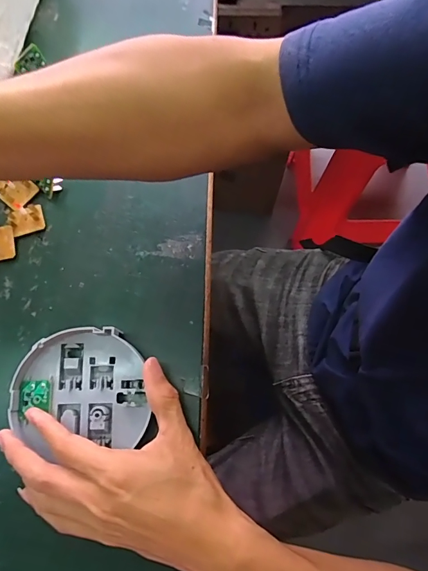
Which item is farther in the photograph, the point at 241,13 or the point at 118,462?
the point at 241,13

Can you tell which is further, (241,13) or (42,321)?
(241,13)

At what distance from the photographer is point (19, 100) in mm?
200

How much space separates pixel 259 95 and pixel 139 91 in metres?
0.074

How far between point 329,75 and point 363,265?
331 mm

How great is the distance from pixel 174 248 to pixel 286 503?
0.345m

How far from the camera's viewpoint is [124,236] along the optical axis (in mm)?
351

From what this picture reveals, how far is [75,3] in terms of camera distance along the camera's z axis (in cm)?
42.9

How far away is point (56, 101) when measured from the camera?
209 mm

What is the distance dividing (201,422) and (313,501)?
0.263 m

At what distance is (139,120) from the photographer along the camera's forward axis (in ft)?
0.747

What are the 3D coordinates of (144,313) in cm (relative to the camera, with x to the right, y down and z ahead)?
(-6.1, 2.7, 33.8)

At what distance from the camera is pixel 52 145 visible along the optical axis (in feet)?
0.708

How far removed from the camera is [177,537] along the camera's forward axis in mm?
240

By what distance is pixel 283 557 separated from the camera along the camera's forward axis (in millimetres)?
250

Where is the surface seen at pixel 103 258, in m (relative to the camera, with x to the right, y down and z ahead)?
(-0.097, -0.020, 0.345)

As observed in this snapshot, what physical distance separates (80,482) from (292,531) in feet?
1.152

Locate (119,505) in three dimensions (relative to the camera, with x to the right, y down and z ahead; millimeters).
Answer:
(-61, 141, 239)

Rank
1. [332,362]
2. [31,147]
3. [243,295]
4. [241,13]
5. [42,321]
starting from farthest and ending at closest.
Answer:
[241,13] → [243,295] → [332,362] → [42,321] → [31,147]

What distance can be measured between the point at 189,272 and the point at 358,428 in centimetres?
26.7

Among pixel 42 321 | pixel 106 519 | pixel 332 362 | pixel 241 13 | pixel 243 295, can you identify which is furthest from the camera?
pixel 241 13

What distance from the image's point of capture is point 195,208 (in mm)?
354
